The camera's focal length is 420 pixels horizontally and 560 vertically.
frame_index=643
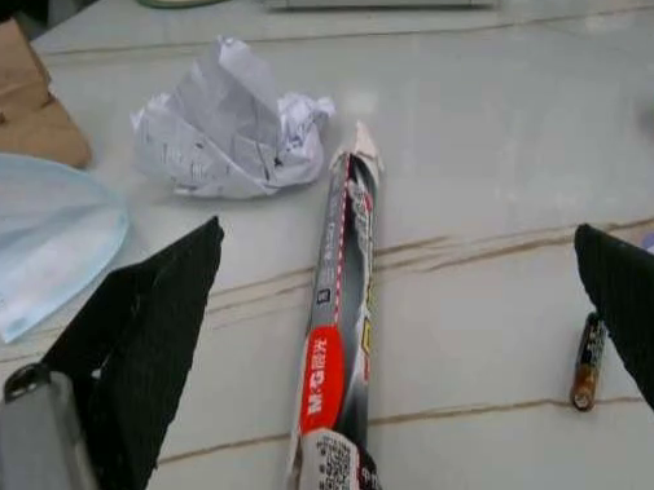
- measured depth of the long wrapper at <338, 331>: 186 mm
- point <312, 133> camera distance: 309 mm
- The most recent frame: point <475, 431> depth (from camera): 180 mm
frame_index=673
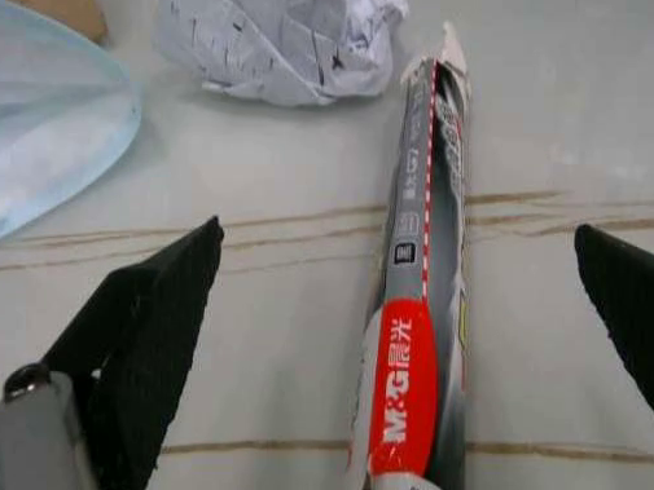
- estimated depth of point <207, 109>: 231 mm
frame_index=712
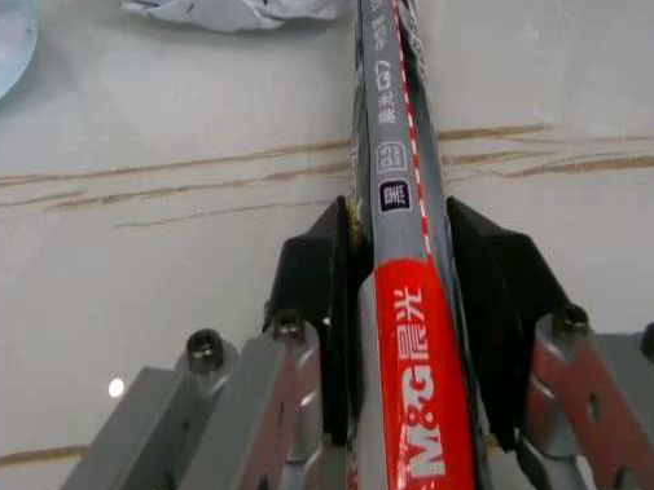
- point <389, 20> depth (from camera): 155 mm
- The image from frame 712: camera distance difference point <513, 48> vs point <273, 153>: 32 mm
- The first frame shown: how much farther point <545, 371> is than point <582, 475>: 30 mm
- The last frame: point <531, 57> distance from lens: 175 mm
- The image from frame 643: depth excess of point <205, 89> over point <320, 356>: 92 mm
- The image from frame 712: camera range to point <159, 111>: 161 mm
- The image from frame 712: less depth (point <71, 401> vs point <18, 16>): point <71, 401>
